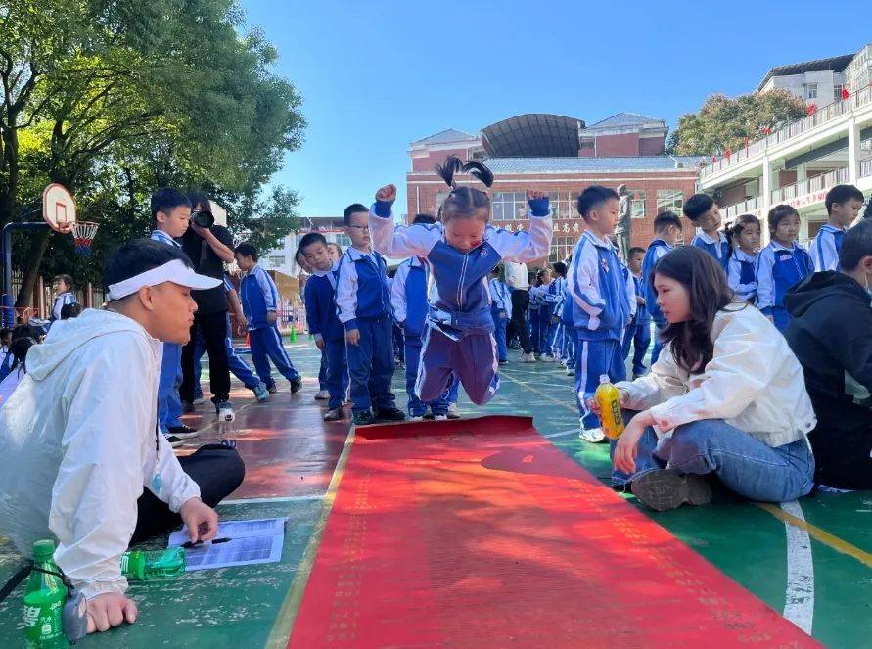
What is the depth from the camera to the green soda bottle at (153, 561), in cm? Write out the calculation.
Opposite edges: (121, 566), (185, 561)
True size parallel to the image plane ≈ 22.5 cm
Size in the image = sqrt((185 - 121)^2 + (566 - 561)^2) = 64 px
Focal length ≈ 680 px
Depth = focal length * true size / size in the image = 680 * 22.5 / 64 = 239.1 cm
